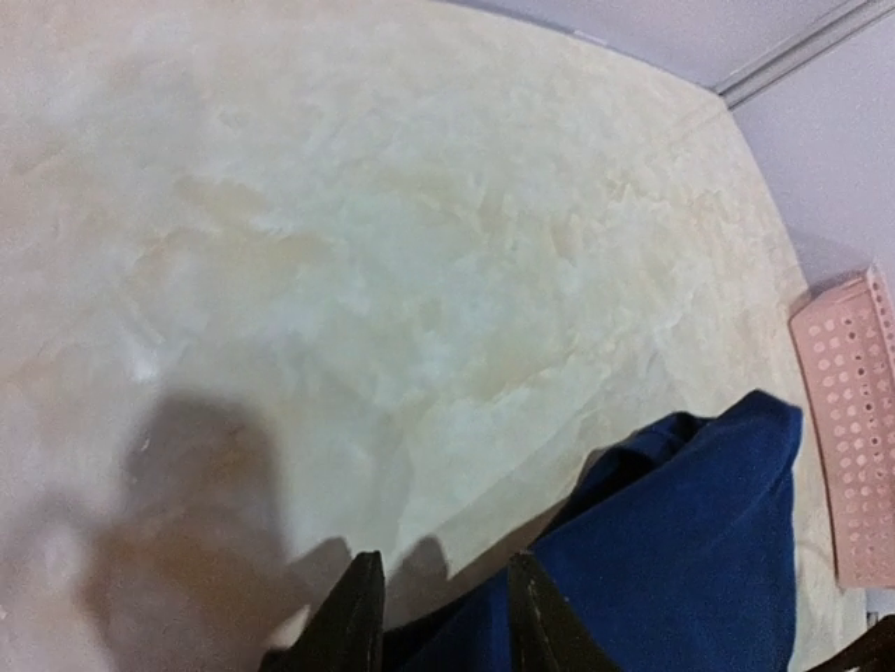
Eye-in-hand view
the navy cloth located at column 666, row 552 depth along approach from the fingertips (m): 0.03
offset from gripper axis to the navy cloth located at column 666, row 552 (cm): 7 right, then 3 down
